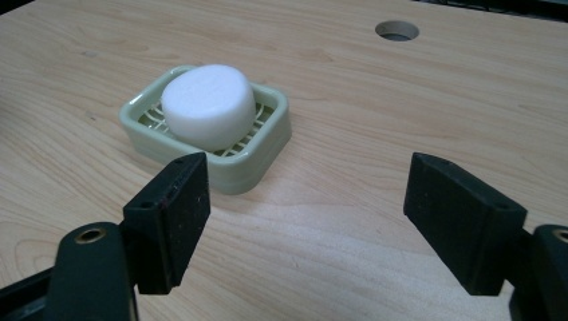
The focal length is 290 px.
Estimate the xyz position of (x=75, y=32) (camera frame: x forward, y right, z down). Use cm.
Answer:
(39.0, -28.0, -17.4)

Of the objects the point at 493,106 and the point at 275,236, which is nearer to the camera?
the point at 275,236

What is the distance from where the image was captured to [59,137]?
0.855ft

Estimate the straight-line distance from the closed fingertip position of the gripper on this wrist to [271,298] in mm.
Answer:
88

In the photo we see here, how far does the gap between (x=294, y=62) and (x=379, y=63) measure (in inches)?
3.53

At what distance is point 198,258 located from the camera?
0.181 meters

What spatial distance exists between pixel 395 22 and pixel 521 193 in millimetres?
253

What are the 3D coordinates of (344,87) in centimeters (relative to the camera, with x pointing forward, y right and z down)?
(27.9, 6.0, -7.1)

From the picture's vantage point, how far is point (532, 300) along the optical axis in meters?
0.061

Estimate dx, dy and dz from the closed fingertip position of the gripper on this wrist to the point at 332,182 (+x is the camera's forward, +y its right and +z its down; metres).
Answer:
(0.099, 0.027, 0.007)

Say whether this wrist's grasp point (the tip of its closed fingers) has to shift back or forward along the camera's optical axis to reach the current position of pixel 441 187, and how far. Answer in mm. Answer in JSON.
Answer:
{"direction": "back", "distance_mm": 28}

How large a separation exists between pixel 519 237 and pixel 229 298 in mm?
143

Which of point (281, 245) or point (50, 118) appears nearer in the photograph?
point (281, 245)

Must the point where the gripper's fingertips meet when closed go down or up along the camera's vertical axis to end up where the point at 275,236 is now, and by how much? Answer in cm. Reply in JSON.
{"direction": "down", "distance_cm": 4.0}

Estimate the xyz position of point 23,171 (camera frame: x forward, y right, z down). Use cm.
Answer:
(23.7, -21.3, 0.9)

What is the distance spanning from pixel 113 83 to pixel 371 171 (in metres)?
0.279

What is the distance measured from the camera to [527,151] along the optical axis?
0.218 metres

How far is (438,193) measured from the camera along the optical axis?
8.5 centimetres

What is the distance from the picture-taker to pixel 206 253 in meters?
0.183

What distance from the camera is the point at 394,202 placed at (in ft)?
0.648

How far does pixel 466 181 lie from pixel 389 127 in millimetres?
172

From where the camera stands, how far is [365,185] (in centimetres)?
20.8

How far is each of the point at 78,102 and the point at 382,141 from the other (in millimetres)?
296

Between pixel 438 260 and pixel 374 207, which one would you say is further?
pixel 374 207

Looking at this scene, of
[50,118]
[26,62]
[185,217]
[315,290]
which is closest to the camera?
[185,217]

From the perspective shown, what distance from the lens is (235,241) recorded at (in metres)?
0.187

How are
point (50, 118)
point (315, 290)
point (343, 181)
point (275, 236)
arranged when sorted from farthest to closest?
point (50, 118) → point (343, 181) → point (275, 236) → point (315, 290)
